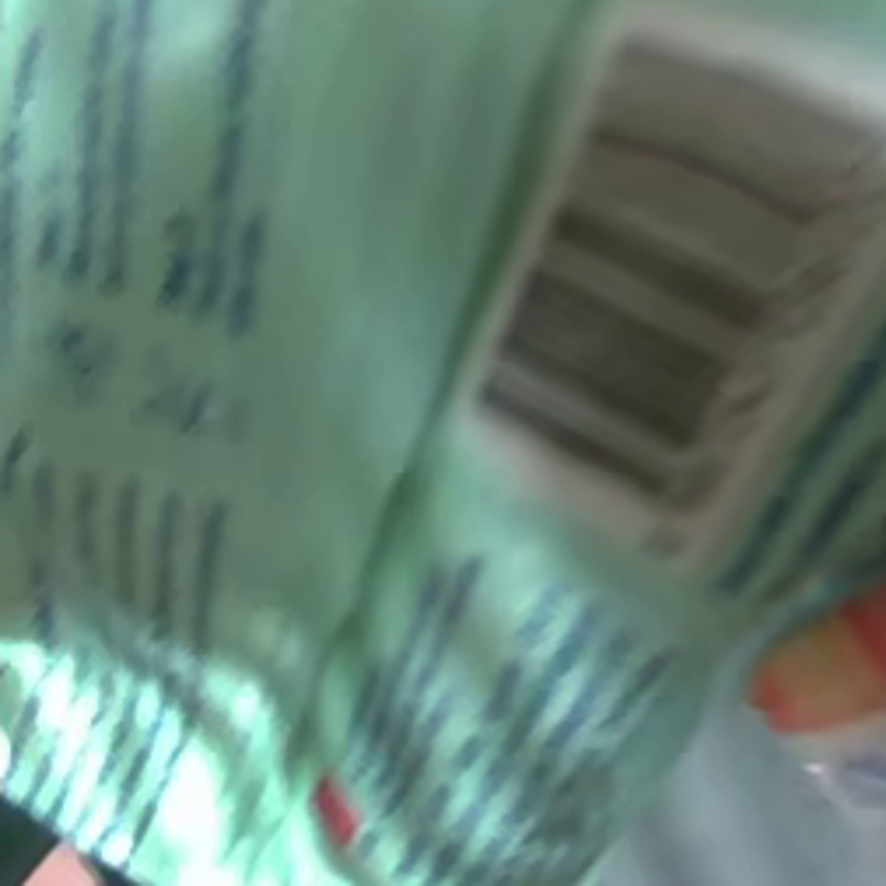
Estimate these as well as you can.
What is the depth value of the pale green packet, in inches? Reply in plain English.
Somewhere near 2.2 in.
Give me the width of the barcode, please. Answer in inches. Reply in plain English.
I'd estimate 0.6 in.
